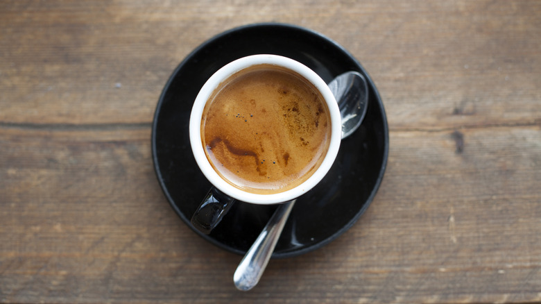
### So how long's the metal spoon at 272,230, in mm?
It's about 128 millimetres long.

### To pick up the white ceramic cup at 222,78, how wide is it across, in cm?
Around 7.1 centimetres, I'd say.

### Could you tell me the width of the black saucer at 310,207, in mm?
Something like 125 millimetres.

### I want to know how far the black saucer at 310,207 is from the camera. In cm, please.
The camera is 25.9 centimetres from the black saucer at 310,207.

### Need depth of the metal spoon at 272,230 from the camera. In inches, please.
That's 9.7 inches.

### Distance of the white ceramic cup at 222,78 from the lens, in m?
It's about 0.232 metres away.

